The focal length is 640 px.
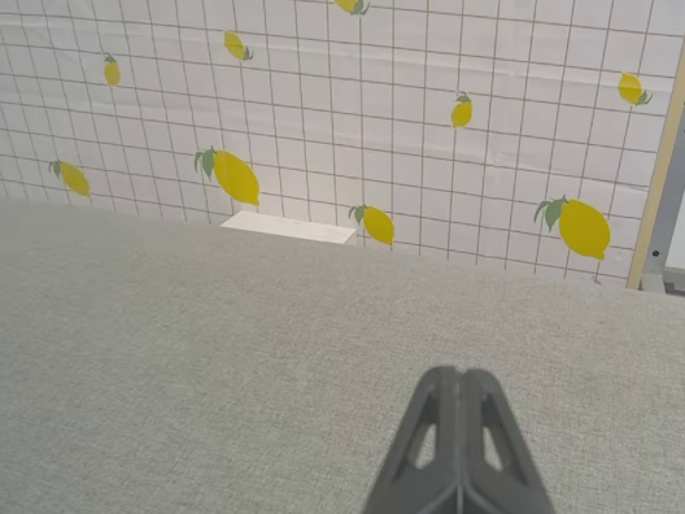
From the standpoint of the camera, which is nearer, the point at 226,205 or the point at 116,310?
the point at 116,310

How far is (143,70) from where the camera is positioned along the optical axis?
1.104 metres

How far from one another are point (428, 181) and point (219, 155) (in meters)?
0.358

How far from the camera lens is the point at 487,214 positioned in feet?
3.251

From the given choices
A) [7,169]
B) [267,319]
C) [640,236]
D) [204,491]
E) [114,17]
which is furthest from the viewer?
[7,169]

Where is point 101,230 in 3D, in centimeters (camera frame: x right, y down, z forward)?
(-19.7, -2.0, 57.0)

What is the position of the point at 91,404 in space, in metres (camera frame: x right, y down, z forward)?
(-0.131, 0.079, 0.353)

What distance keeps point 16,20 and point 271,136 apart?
45.8 centimetres

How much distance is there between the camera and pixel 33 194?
51.56 inches

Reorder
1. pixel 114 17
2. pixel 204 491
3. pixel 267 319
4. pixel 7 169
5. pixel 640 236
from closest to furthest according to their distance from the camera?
pixel 204 491 → pixel 267 319 → pixel 640 236 → pixel 114 17 → pixel 7 169

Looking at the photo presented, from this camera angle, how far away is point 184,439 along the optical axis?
0.326 metres

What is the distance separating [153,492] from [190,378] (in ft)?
0.267

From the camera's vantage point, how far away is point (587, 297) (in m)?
0.444

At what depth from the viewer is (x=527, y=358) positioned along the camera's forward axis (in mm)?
376

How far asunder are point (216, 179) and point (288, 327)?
77.3 cm

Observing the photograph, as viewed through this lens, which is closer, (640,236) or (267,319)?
(267,319)

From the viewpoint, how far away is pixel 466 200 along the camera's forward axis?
99.4 cm

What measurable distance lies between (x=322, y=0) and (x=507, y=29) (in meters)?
0.265

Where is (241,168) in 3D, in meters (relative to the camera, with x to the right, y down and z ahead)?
(-0.160, -0.145, 1.118)

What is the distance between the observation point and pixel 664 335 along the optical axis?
40.1cm

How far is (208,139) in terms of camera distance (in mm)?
1116

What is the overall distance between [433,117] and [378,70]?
104 mm

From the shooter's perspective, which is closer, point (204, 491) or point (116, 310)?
point (204, 491)
